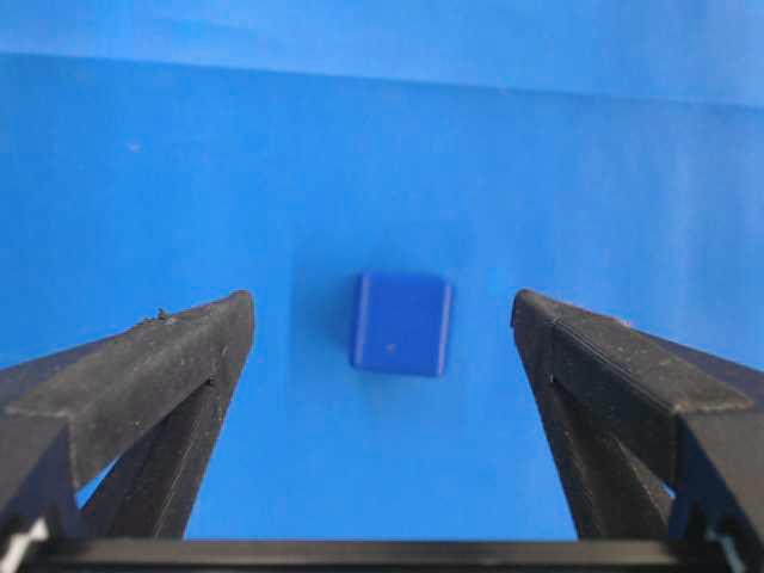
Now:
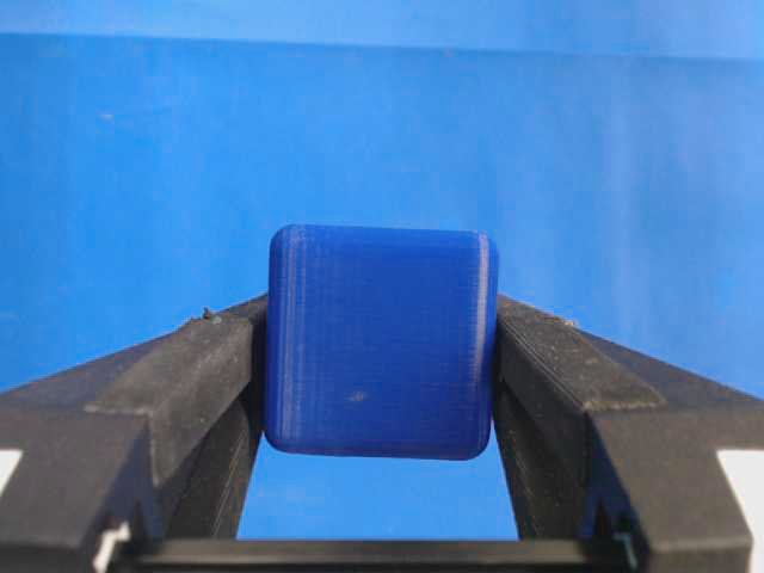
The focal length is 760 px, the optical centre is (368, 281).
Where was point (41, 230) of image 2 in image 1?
[60, 270]
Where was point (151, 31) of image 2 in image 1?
[183, 58]
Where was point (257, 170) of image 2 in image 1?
[294, 212]
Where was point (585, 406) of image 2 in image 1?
on the gripper
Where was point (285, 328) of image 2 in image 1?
moved
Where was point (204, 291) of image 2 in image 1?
hidden
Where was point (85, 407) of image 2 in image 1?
on the gripper
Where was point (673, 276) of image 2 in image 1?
[733, 339]
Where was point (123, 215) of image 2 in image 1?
[149, 256]
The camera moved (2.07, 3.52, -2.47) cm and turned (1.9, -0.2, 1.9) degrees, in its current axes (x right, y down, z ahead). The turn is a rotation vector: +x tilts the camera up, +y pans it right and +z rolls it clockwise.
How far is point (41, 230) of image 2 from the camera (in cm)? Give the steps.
Same point in image 1: (60, 270)
Lens distortion: small
Without the rotation = (60, 270) rotated by (-1.9, 0.2, -1.9) degrees = (63, 305)
Disparity in y = 305 − 230 = 75 px
Pixels from centre = 305 − 281 = 24 px
Depth = (focal length × move down − pixels from centre × move ahead) / disparity = (760 × 3.52 − 24 × (-2.47)) / 75 = (2675.2 − (-59.28)) / 75 = 2734.48 / 75 = 36.5 cm
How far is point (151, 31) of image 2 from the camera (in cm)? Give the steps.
Same point in image 1: (183, 58)
Lens distortion: small
Without the rotation = (183, 58) rotated by (-1.9, 0.2, -1.9) degrees = (181, 91)
Disparity in y = 91 − 31 = 60 px
Pixels from centre = 91 − 281 = -190 px
Depth = (focal length × move down − pixels from centre × move ahead) / disparity = (760 × 3.52 − (-190) × (-2.47)) / 60 = (2675.2 − 469.3) / 60 = 2205.9 / 60 = 36.8 cm
